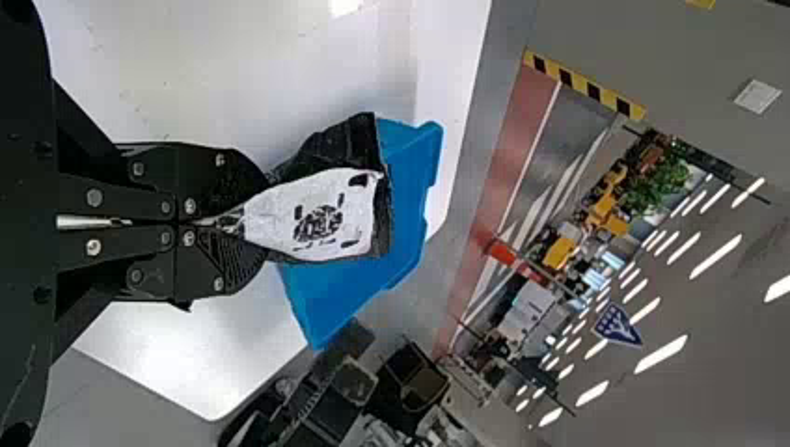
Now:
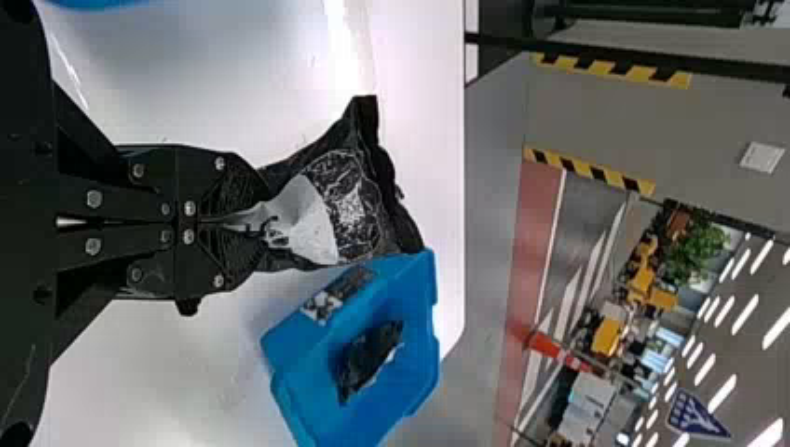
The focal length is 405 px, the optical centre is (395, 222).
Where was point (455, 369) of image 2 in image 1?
hidden
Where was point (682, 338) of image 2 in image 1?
[623, 262]
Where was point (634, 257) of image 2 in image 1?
[601, 184]
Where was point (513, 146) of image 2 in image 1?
[513, 50]
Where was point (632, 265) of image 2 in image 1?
[597, 191]
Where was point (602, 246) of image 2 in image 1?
[574, 170]
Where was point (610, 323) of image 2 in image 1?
[564, 241]
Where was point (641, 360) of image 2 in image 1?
[583, 277]
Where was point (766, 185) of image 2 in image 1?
[750, 126]
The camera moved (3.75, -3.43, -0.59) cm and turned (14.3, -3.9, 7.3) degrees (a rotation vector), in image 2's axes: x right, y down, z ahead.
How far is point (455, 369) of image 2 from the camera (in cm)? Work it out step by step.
Same point in image 1: hidden, so can't triangulate
Estimated depth ≈ 334.9 cm
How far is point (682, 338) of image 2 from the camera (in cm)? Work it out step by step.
Same point in image 1: (623, 262)
Lens distortion: small
Corrected for the turn = (623, 262) rotated by (-14.3, 3.9, -7.3) degrees = (684, 338)
Disparity in x = 684 - 682 = 2 px, too small to triangulate
Estimated depth ≈ 858.4 cm
